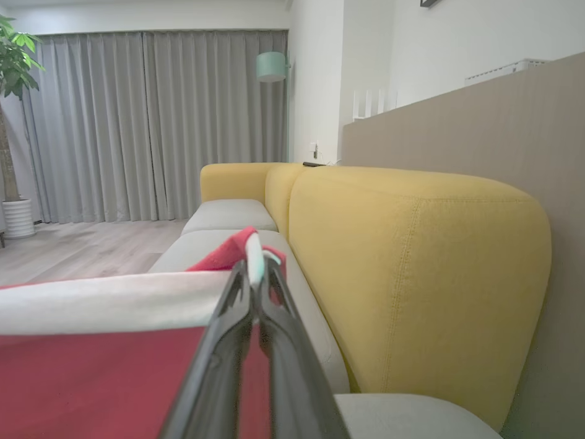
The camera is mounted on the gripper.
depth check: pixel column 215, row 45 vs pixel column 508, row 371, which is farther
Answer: Pixel column 215, row 45 is deeper.
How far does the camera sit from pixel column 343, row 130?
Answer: Pixel column 343, row 130 sits about 1.76m away.
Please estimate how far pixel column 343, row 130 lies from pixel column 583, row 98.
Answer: Best guess: 1.25m.
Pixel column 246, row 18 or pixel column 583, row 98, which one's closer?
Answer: Looks like pixel column 583, row 98.
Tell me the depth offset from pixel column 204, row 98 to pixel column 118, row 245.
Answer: Depth difference is -0.95m.
